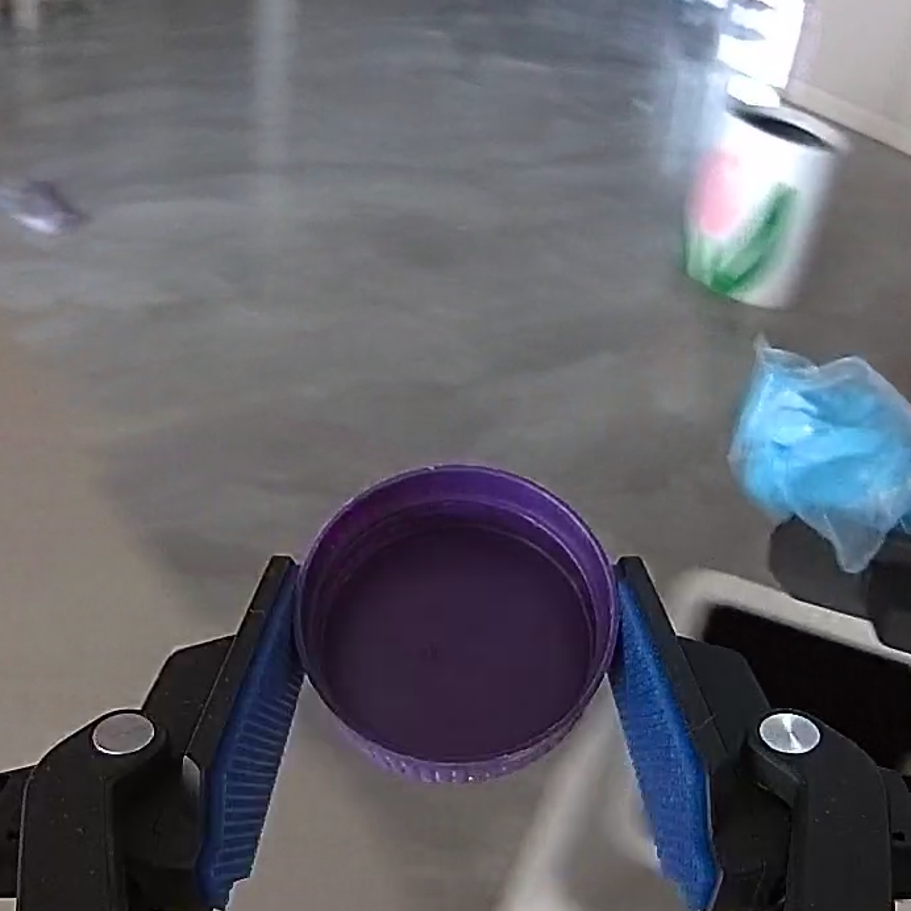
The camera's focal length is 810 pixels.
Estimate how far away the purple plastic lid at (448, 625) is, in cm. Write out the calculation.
Real span ≈ 4.8 cm
Opposite edges: (332, 714), (584, 522)
Apparent span = √((584 − 332)² + (714 − 522)²) = 317 px
Depth = focal length × real span ÷ apparent span = 810 × 4.8 ÷ 317 = 12.3 cm
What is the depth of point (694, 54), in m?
2.682
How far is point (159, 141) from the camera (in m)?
1.583
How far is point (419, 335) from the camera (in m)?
1.133
